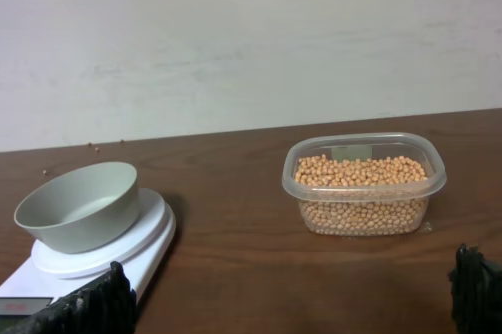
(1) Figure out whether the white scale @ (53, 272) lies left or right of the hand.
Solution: Confirmed: left.
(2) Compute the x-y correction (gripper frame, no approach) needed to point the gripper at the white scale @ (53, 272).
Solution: Go 0.222 m left and 0.144 m down.
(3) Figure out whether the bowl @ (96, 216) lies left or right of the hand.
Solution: Confirmed: left.
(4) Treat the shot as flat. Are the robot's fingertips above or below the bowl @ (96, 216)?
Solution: The robot's fingertips appear below the bowl @ (96, 216) in the shot.
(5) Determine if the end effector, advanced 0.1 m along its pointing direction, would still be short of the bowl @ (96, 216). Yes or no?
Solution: Yes.
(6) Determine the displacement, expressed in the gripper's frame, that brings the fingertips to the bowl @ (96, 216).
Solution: Move the gripper 0.175 m left, 0.089 m down and 0.184 m forward.
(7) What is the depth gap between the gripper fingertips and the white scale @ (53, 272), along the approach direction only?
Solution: 0.169 m in the pointing direction.
